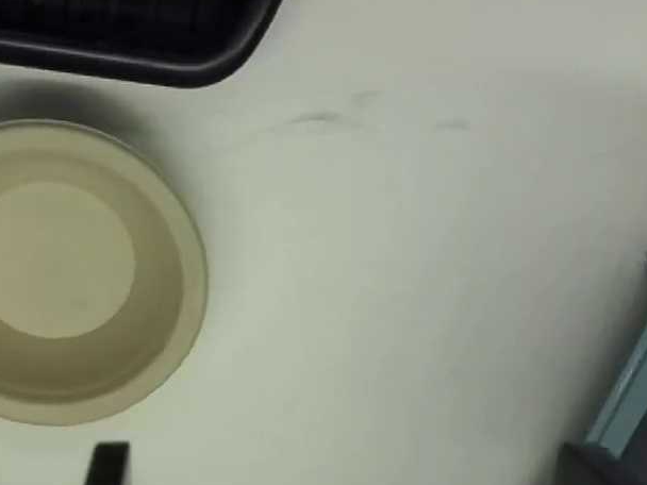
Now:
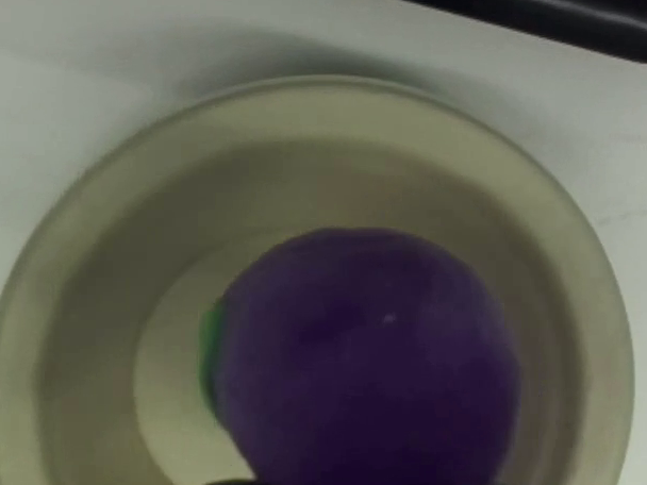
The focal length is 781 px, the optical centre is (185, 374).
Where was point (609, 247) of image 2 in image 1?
[212, 171]
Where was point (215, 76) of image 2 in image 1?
out of view
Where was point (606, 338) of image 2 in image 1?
[189, 231]
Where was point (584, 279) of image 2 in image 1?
[172, 204]
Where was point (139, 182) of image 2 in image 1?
out of view
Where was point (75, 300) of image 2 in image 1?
out of view
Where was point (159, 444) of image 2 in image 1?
out of view
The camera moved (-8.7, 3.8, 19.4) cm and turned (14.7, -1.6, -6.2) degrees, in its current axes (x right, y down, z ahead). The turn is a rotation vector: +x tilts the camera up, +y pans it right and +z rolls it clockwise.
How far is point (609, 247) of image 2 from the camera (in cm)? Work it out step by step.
Match in image 1: (212, 171)
Lens distortion: small
Without the rotation = (212, 171) rotated by (-14.7, 1.6, 6.2) degrees = (243, 380)
Shift in x = 243 - 609 = -366 px
Pixels from centre = 243 - 185 = 58 px
Depth = (focal length · move right - pixels from centre · move ahead) / shift = (781 · (-8.7) - 58 · 19.4) / (-366) = (-6794.7 - 1125.2) / (-366) = -7919.9 / (-366) = 21.6 cm
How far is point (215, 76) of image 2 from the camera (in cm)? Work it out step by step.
Match in image 1: out of view, so can't triangulate
Estimated depth ≈ 20.3 cm
